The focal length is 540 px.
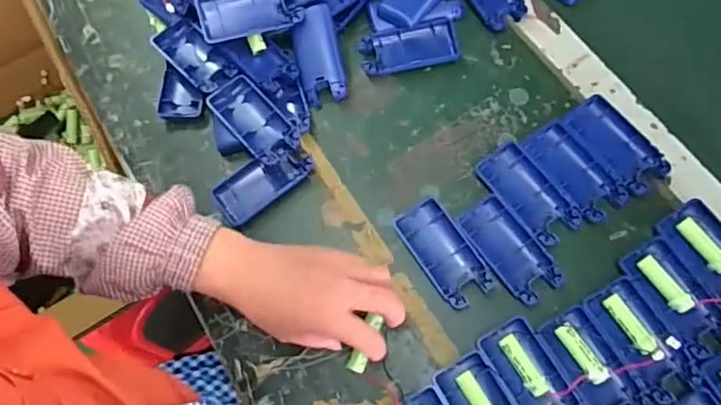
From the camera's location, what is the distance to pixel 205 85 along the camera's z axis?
1.708ft

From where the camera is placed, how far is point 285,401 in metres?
0.440

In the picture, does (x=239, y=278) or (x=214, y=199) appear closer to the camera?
(x=239, y=278)

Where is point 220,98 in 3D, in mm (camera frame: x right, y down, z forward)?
(-133, -98, 515)

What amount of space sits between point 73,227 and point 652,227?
44.8cm

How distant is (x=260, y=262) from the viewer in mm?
402

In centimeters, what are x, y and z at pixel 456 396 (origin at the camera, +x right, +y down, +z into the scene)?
(7.4, 15.0, 42.0)

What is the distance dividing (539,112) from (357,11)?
0.208m

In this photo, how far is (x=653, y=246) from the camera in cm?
44.8

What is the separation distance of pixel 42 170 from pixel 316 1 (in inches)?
11.47

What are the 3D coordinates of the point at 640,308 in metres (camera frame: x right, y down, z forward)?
(0.223, 0.084, 0.431)

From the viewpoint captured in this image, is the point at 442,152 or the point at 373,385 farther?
the point at 442,152

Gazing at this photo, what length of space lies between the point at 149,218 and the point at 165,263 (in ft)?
0.112

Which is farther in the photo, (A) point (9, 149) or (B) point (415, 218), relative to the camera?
(B) point (415, 218)

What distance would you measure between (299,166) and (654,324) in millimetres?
324

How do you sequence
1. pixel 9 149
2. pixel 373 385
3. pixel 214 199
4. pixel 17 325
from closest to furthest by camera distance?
1. pixel 17 325
2. pixel 9 149
3. pixel 373 385
4. pixel 214 199

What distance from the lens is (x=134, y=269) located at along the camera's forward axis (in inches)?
14.75

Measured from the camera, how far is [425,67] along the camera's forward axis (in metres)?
0.534

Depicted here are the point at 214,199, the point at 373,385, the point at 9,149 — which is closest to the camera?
the point at 9,149

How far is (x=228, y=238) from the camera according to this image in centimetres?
40.6

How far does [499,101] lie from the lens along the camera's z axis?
0.515 metres

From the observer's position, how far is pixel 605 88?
50.9 centimetres

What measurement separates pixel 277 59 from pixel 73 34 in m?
0.235
